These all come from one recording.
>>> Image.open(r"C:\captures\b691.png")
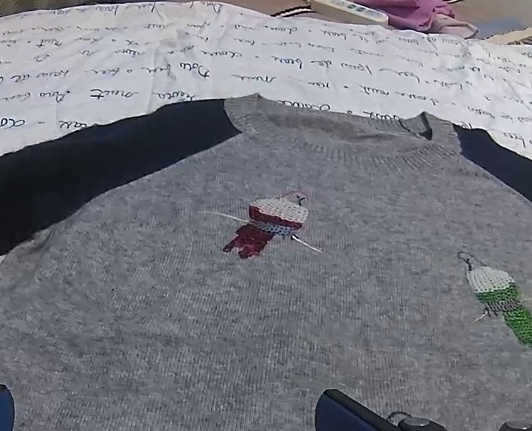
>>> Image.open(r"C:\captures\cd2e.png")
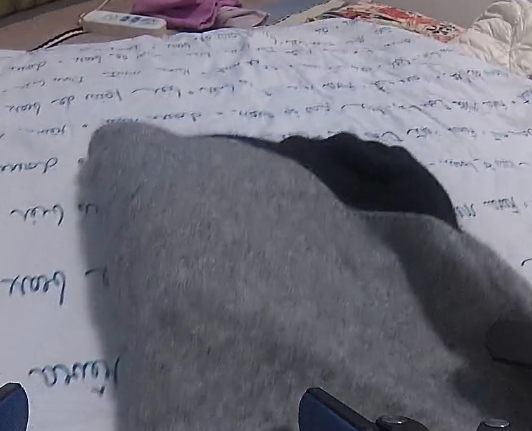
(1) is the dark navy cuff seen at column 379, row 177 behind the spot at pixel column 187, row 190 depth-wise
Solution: yes
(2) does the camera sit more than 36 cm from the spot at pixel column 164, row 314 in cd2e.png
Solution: no
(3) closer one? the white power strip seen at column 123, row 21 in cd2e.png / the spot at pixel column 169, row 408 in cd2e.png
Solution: spot at pixel column 169, row 408 in cd2e.png
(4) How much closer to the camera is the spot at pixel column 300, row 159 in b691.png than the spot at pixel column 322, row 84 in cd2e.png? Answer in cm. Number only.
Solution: 22.1
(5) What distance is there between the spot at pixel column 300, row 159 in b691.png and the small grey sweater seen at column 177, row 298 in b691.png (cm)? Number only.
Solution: 16.9
